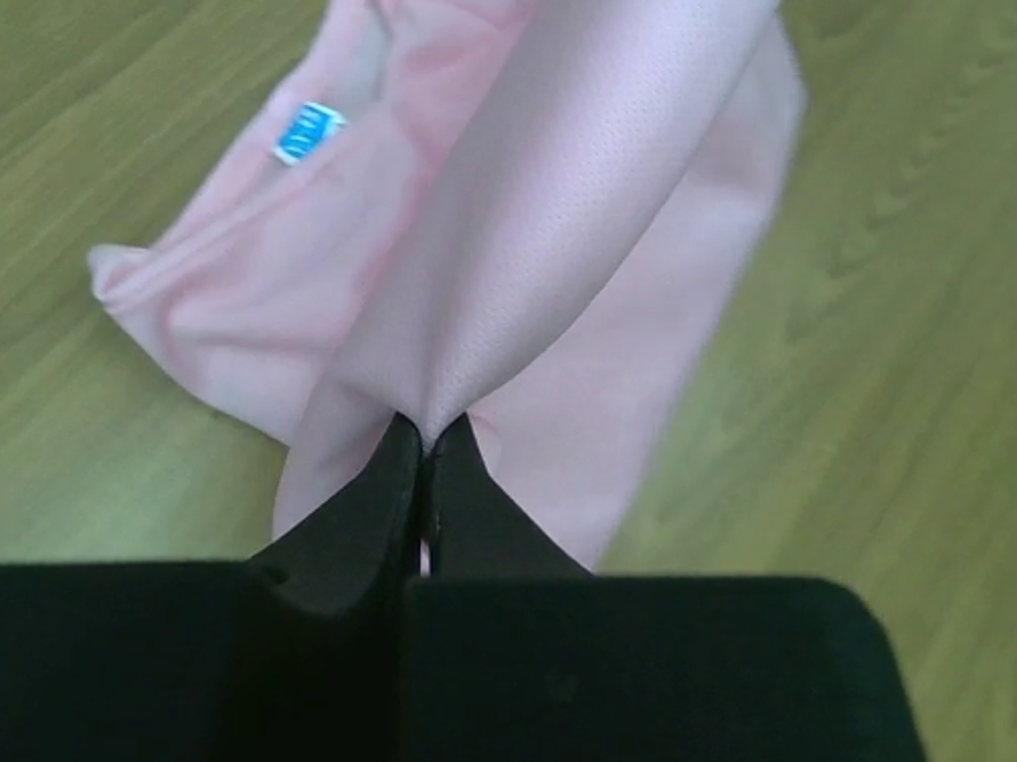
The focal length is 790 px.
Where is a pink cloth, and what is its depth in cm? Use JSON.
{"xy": [526, 227], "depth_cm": 13.4}
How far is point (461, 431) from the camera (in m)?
0.130
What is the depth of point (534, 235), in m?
0.133
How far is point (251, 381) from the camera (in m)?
0.257
